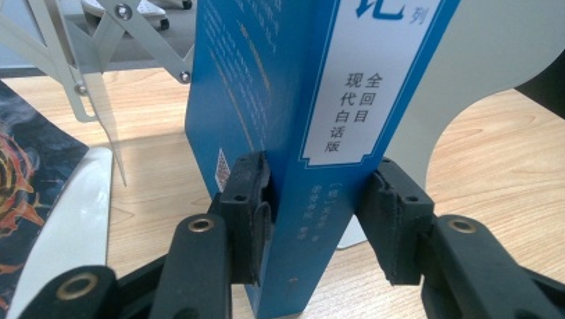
**What's the camera depth reading for the blue book at <292, 132>? Tell me briefly.**
Its depth is about 0.075 metres.

**How far is point <250, 156> from me, looking through this camera? Tell me briefly.**
It's 0.094 metres away.

**how about point <310, 154>, is it farther than 0.18 metres from the camera
Write 1 for yes and 0 for no.**
0

**Which one is closer up, point <404, 144> or point <220, 36>? Tell me briefly.**
Point <220, 36> is nearer.

